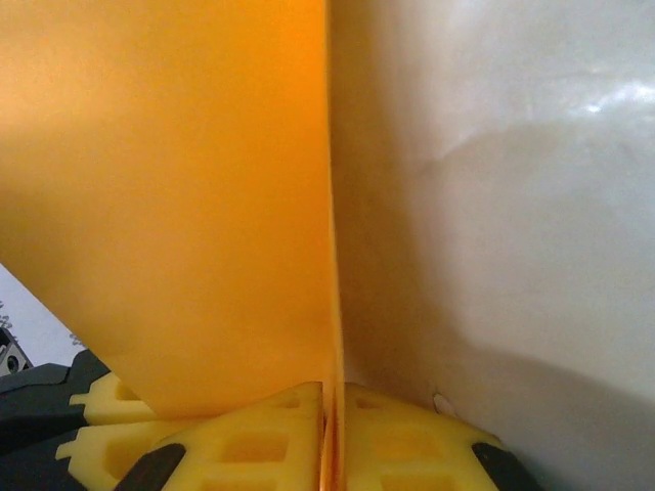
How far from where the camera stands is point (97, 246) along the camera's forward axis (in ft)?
0.27

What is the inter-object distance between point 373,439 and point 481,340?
0.078 ft

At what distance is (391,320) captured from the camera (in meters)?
0.08

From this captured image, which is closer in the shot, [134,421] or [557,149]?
[557,149]

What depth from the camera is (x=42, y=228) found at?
0.08 m

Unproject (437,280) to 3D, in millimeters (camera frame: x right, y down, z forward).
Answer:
(18, 5, 66)

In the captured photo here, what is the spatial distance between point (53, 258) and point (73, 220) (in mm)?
10

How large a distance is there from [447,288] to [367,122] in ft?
0.10

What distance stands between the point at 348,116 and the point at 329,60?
1.0 cm

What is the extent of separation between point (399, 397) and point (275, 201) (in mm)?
48

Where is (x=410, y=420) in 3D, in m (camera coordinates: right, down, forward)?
(0.015, 0.030, 0.071)

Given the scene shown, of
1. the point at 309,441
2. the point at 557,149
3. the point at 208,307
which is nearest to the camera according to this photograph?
the point at 557,149

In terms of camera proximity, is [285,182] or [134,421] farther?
[134,421]

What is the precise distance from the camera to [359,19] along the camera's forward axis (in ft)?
0.21

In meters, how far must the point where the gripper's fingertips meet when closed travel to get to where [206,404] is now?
0.03

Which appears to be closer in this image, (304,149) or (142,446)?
(304,149)

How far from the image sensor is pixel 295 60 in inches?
2.56

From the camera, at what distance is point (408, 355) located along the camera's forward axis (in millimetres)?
78

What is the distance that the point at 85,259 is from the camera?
0.08 m

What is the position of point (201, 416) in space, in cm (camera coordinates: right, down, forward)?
(-3.4, 4.5, 10.7)

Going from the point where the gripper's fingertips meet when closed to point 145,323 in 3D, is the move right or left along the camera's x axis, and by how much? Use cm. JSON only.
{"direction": "left", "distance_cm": 4.2}

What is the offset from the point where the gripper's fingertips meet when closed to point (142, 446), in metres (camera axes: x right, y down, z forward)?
(-0.045, 0.012, 0.003)

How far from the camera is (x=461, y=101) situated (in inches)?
2.06

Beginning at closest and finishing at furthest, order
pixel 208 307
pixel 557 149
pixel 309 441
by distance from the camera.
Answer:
1. pixel 557 149
2. pixel 309 441
3. pixel 208 307

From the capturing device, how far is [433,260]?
0.213 feet

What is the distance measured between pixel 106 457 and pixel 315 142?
8.5 cm
